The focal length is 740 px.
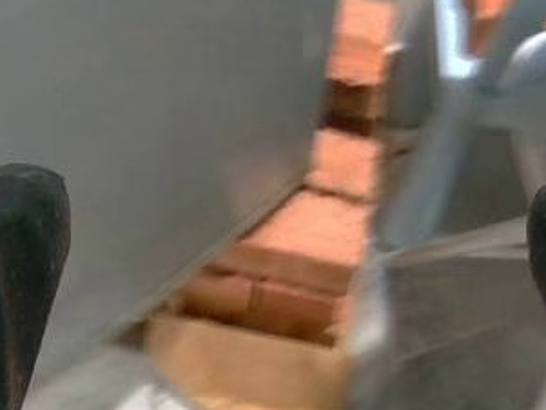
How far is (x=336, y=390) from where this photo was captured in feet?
2.77

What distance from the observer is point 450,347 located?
0.95 metres

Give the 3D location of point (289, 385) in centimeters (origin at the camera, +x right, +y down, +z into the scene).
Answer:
(1.7, 20.0, 83.6)

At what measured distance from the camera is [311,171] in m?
0.84

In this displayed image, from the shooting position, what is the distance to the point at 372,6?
1003 mm

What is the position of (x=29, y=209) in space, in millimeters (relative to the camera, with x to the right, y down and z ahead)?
(-28, 1, 85)

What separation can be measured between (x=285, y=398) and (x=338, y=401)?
0.06 metres

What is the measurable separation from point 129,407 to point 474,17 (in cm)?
57.1

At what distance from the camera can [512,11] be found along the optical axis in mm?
700

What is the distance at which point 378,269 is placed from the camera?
1010 mm

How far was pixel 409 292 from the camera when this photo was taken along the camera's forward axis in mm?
991

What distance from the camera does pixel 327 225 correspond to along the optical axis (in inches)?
31.97

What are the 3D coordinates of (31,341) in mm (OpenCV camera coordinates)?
(-29, 16, 89)

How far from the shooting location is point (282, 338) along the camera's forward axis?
872 millimetres

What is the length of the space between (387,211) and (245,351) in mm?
259

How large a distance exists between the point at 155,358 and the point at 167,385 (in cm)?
3.4
